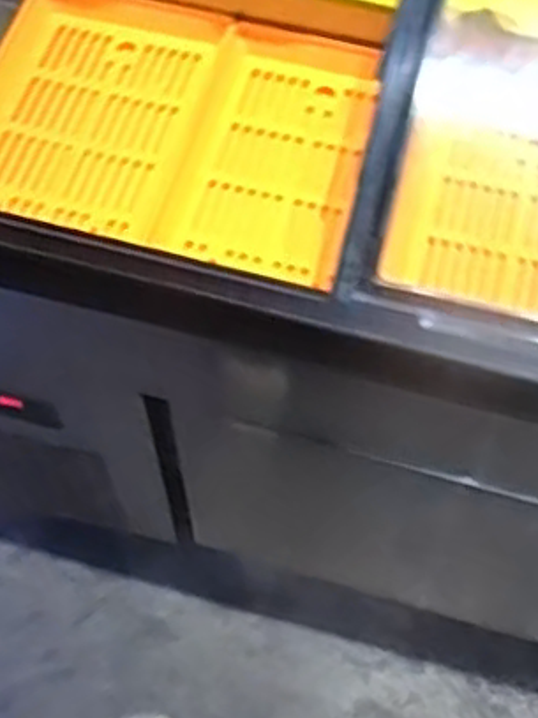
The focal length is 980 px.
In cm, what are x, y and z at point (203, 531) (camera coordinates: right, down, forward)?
(-8.4, 22.4, 126.3)

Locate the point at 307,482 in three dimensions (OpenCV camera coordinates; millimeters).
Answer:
(46, 146, 1153)

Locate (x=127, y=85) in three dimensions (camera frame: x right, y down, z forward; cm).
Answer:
(-14.0, -26.9, 99.2)

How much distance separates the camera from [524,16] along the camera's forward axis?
87.0cm

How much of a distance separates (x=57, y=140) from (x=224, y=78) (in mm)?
175

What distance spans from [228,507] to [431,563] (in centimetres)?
25.9

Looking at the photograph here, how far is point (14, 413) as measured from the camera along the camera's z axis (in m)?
1.005

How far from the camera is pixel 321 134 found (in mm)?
959

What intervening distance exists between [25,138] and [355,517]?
1.856ft

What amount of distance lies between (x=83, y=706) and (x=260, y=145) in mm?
751

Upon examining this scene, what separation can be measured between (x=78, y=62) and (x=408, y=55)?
16.05 inches

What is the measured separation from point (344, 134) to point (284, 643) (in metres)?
0.674

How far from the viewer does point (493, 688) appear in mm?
1251

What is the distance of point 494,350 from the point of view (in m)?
0.730

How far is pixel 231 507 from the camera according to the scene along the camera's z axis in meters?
1.223

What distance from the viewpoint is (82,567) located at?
1335 millimetres

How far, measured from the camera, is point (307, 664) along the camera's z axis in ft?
4.134

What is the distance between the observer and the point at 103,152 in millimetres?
957
